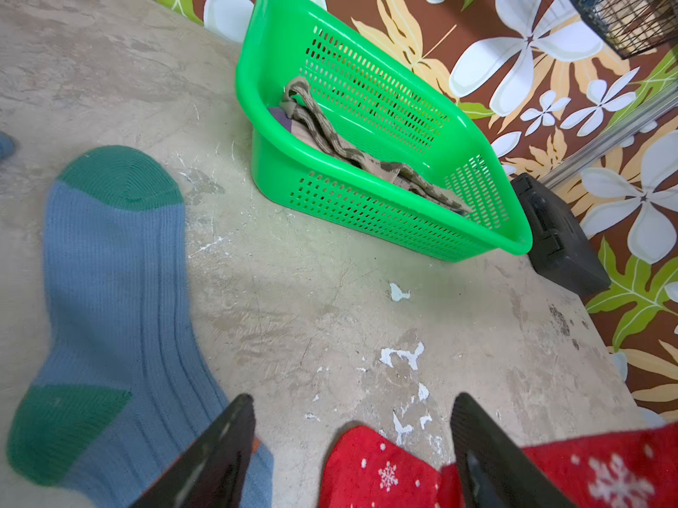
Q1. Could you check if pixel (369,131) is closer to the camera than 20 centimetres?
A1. no

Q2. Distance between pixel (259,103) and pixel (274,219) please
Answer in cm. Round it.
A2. 11

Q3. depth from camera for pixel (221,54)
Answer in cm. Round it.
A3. 37

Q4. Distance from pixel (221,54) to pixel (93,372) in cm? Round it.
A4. 36

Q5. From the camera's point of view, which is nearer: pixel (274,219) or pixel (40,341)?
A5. pixel (40,341)

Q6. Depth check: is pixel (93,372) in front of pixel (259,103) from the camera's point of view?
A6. yes

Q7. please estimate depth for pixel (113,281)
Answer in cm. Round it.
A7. 19

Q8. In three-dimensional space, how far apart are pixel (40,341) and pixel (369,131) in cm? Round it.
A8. 42

